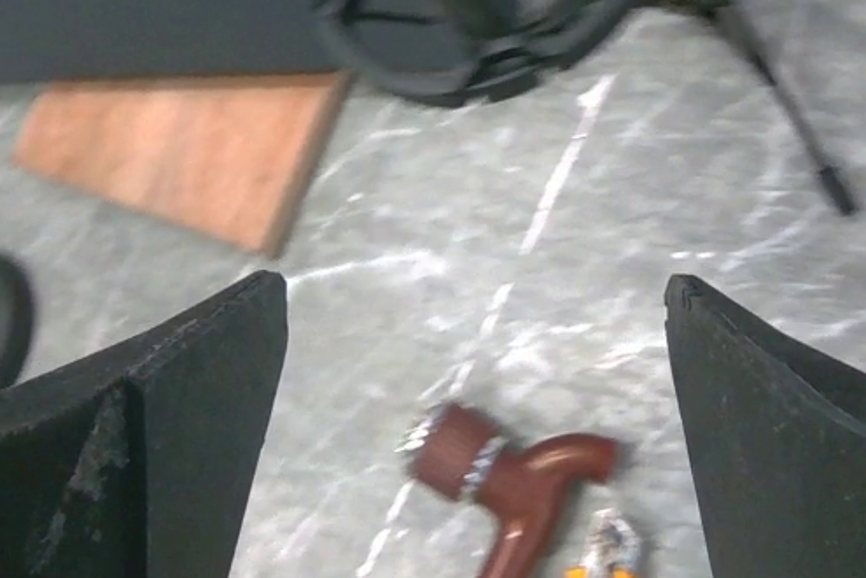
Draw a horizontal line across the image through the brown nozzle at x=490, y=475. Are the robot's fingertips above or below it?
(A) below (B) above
(B)
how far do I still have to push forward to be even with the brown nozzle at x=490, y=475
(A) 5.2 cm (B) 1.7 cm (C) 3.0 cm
(C)
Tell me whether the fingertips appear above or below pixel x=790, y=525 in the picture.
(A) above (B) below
(A)
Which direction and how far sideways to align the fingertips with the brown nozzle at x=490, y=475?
right: 0.1 cm
